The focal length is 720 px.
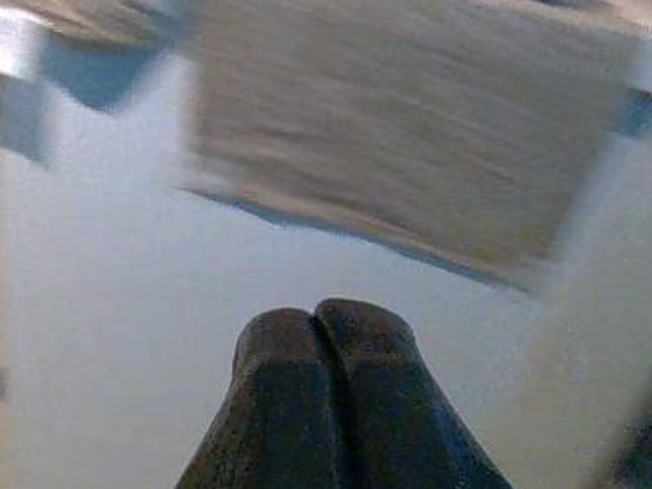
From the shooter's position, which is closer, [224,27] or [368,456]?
[368,456]

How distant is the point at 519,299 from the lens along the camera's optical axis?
583 millimetres

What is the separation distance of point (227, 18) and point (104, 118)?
0.144 m

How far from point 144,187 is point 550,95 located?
0.332 meters

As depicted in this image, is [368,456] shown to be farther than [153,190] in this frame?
No

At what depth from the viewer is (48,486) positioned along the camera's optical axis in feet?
2.723

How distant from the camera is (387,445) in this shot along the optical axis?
66mm

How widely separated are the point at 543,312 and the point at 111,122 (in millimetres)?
384

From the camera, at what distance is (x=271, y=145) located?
568mm

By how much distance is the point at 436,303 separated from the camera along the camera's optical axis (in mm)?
602

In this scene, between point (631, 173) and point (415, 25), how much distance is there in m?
0.180

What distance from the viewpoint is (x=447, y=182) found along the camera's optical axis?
1.800 feet

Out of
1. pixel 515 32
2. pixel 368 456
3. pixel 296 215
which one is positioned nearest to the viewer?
pixel 368 456

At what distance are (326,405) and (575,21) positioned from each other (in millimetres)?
471

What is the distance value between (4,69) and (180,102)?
148 mm

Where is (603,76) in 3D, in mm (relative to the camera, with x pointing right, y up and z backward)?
(180, 109, -491)

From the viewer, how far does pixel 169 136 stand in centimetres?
58.9

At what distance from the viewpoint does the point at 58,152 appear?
62.0 centimetres

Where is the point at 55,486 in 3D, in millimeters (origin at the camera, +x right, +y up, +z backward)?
(-324, -290, -828)

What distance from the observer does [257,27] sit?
52.8cm

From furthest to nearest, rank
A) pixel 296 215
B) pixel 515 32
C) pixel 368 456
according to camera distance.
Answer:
1. pixel 296 215
2. pixel 515 32
3. pixel 368 456

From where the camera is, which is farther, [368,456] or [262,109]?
[262,109]

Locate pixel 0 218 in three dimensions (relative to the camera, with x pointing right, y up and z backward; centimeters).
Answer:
(-31.2, 2.5, -66.9)
